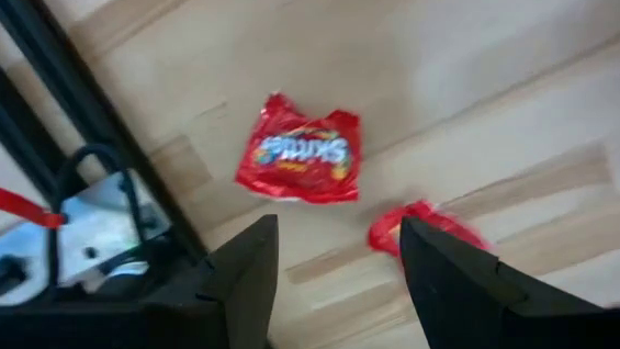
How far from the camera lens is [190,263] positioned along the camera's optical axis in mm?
246

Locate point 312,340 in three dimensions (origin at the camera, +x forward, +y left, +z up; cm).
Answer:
(29.7, -0.2, -13.8)

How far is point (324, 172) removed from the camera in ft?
0.726

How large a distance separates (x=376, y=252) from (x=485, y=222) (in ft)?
0.263

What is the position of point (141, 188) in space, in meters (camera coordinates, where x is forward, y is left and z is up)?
(0.234, 0.112, -0.009)

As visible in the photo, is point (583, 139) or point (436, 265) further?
point (583, 139)

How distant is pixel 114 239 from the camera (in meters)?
0.247

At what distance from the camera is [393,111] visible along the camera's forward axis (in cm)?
23.2

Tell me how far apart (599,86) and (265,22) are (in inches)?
8.34

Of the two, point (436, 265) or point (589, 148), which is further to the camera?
point (589, 148)

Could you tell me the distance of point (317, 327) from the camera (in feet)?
0.957

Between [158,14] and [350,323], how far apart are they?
26.4cm

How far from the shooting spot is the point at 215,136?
0.801 ft

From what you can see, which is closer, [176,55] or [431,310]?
[431,310]

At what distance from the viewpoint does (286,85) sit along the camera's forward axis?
9.06 inches

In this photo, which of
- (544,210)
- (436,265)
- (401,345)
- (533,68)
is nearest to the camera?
(436,265)

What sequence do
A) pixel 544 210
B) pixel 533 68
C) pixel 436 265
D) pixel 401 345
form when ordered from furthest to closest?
pixel 401 345, pixel 544 210, pixel 533 68, pixel 436 265

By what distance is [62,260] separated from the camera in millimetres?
253

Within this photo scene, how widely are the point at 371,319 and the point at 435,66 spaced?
198 mm

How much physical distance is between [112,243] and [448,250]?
0.788 feet

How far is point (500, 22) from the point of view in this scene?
0.691 ft

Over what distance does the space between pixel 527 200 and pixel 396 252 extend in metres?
0.099

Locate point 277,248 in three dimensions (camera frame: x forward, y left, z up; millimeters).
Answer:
(99, 9, -20)
